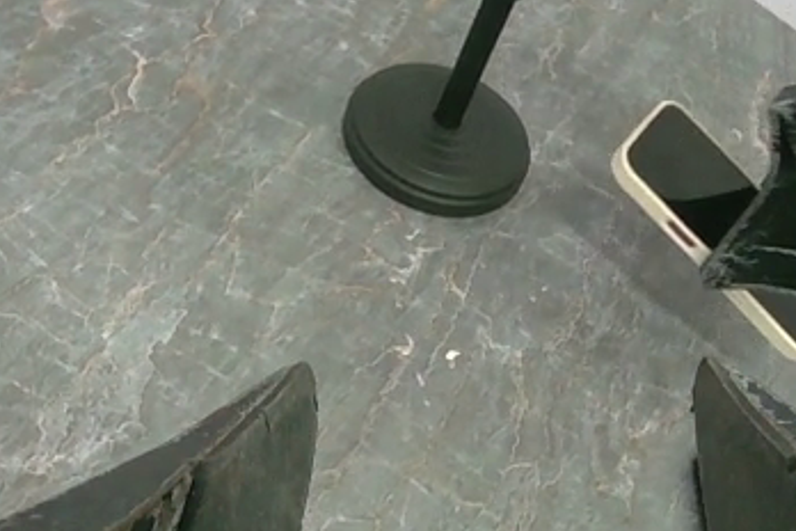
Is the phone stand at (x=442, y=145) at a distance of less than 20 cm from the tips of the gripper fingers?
No

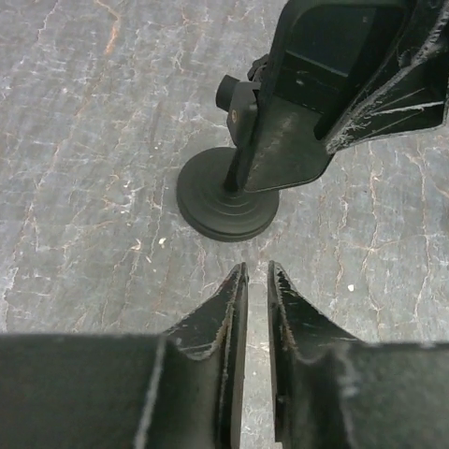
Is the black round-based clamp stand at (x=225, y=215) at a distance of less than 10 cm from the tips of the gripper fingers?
No

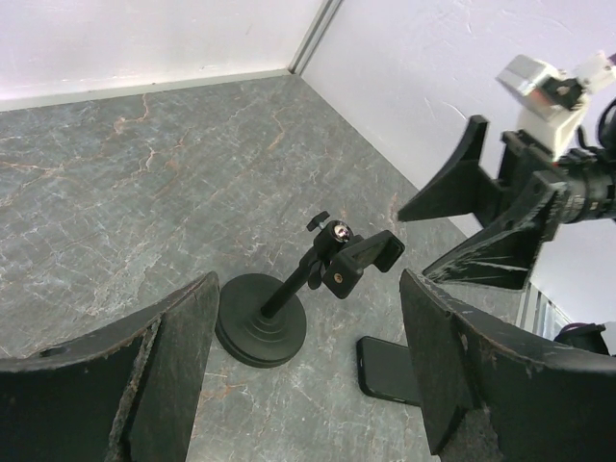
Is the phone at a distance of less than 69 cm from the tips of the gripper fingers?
Yes

